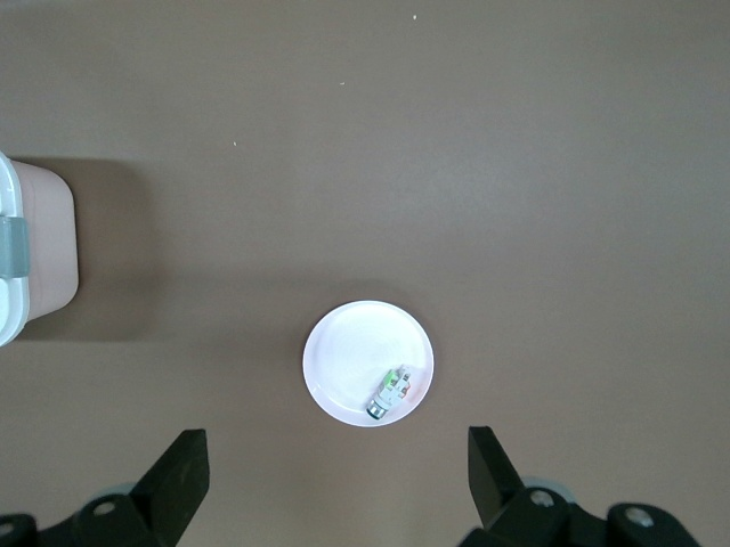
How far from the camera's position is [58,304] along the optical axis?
57.8cm

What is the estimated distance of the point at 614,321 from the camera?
62.6cm

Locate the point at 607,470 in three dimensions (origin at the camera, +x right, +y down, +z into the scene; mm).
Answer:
(359, 292, 655)

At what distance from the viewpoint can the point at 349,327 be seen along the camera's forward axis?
0.626 metres

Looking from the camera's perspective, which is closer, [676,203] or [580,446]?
[676,203]

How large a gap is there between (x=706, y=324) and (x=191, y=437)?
725mm

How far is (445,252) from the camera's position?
61.5 centimetres

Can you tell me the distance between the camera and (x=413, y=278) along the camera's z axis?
2.035ft

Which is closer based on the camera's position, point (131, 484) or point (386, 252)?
point (386, 252)

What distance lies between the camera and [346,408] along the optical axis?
25.18 inches

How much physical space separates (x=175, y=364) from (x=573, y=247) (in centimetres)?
59.1

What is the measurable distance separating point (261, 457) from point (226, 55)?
571 mm

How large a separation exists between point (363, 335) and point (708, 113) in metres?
0.557

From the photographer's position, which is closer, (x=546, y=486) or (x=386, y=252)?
(x=386, y=252)

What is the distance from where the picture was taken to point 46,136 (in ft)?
1.960

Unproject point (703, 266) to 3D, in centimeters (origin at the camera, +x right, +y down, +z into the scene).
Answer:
(47.2, -1.3, 61.5)

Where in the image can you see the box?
[41,245]

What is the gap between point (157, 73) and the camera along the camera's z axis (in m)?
0.587
